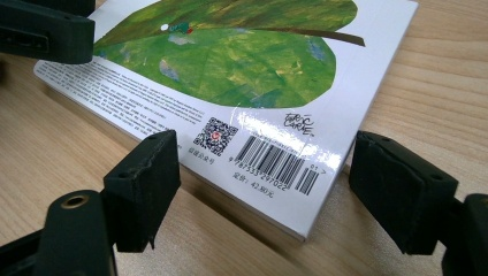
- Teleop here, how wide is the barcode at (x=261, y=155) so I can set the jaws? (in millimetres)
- 10 millimetres
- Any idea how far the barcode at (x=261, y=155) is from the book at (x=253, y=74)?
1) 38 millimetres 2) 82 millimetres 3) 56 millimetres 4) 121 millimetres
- 1)
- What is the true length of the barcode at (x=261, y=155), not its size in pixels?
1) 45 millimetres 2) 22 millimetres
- 2)
